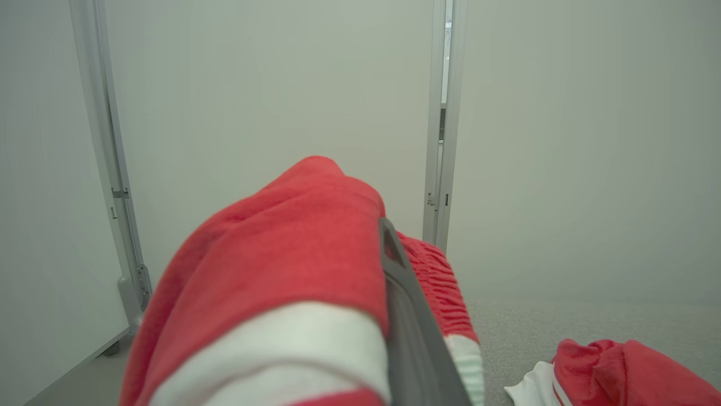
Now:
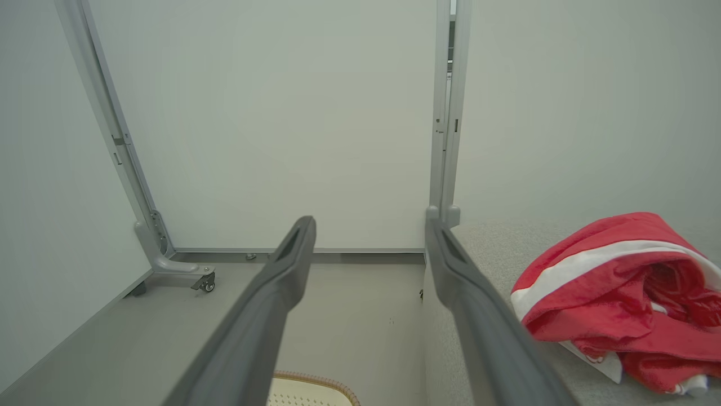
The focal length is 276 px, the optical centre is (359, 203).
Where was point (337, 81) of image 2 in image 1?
[335, 153]
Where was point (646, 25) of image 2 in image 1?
[620, 117]
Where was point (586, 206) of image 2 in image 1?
[576, 282]
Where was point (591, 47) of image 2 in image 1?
[570, 135]
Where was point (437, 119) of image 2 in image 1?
[428, 193]
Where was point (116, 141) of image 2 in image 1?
[115, 194]
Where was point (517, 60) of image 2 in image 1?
[502, 143]
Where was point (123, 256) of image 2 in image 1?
[101, 313]
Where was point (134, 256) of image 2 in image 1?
[113, 313]
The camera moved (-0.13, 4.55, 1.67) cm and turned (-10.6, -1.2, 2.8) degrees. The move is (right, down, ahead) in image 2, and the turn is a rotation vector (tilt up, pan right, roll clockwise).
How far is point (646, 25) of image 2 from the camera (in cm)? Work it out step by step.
In image 1: (620, 117)
Lens distortion: too large to triangulate
Estimated depth ~ 62.0 cm
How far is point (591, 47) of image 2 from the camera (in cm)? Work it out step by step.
In image 1: (570, 135)
Lens distortion: too large to triangulate
Estimated depth ~ 65.4 cm
